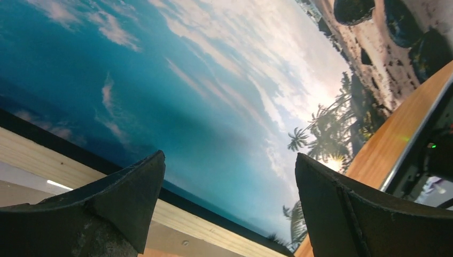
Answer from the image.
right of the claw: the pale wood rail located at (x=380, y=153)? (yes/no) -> Yes.
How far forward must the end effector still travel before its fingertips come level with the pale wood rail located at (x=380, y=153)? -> Looks like 8 cm.
